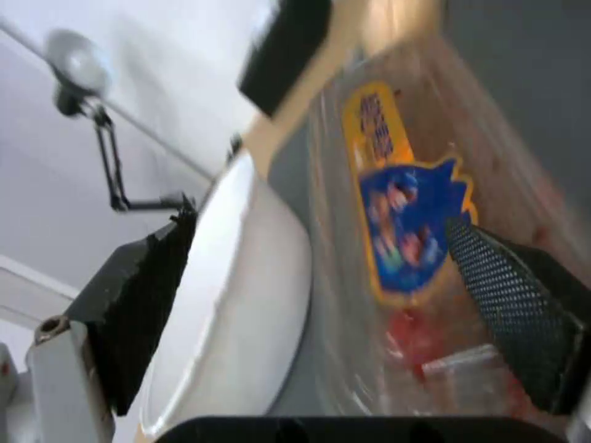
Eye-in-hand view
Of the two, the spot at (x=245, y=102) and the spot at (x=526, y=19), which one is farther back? the spot at (x=245, y=102)
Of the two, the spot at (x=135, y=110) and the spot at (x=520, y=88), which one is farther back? the spot at (x=135, y=110)
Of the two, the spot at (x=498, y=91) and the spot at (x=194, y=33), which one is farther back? the spot at (x=194, y=33)
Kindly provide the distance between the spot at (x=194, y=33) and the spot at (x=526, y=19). about 70.8 centimeters
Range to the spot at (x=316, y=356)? about 25.0 centimeters
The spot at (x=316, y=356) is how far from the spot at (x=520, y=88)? about 20.0 centimeters
